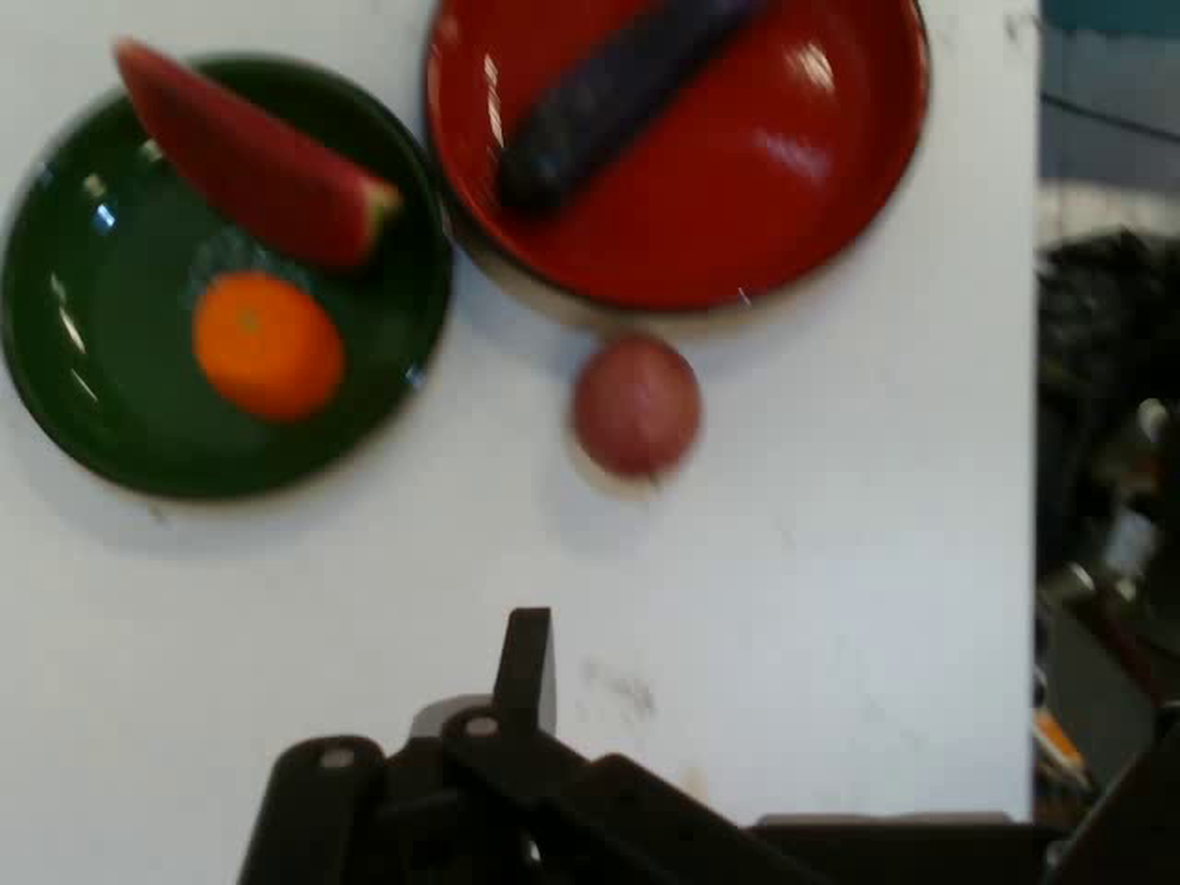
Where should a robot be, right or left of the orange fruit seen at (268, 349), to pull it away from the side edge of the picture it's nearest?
right
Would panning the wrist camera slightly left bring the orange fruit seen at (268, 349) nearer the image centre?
yes
